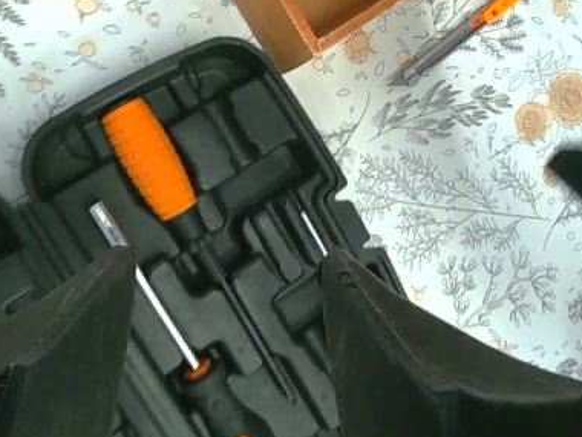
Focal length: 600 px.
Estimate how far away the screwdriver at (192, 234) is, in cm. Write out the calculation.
Real size ~ 17.8 cm
Opposite edges: (119, 105), (285, 396)
Size in pixels = sqrt((285 - 119)**2 + (396 - 105)**2) = 335 px
Distance from the camera = focal length * real size / size in pixels = 600 * 17.8 / 335 = 31.9 cm
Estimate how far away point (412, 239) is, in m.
0.379
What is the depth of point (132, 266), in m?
0.152
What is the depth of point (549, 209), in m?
0.415
